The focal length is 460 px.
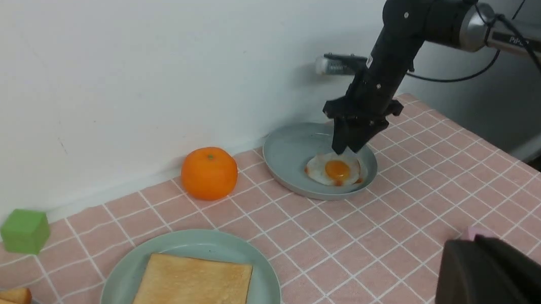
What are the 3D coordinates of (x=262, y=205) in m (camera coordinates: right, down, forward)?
(-0.011, 0.079, 0.678)

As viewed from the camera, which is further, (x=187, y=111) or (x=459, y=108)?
(x=459, y=108)

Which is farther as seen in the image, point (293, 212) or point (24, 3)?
point (293, 212)

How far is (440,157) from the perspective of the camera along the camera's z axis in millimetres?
837

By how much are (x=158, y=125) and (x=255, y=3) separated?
0.203 meters

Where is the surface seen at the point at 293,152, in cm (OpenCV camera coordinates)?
(3.8, 0.1, 76.6)

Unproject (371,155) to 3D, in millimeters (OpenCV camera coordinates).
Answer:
(167, 6, 745)

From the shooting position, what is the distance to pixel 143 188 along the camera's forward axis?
0.657 metres

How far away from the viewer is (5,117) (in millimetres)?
485

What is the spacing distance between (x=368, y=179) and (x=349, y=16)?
259 millimetres

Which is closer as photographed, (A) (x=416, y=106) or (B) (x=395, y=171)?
(B) (x=395, y=171)

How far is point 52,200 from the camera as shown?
0.584 m

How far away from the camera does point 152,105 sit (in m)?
0.591

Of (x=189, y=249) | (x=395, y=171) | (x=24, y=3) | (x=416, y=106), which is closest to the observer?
(x=24, y=3)

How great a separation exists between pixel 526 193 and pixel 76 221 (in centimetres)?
70.8

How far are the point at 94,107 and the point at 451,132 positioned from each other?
2.254 feet

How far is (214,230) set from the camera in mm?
591

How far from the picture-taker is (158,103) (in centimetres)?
59.4

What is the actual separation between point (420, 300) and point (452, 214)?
0.189m

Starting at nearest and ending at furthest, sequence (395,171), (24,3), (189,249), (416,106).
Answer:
(24,3) < (189,249) < (395,171) < (416,106)

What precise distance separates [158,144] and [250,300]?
9.72 inches

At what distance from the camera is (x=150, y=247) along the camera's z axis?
1.859ft

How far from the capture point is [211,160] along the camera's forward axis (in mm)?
627
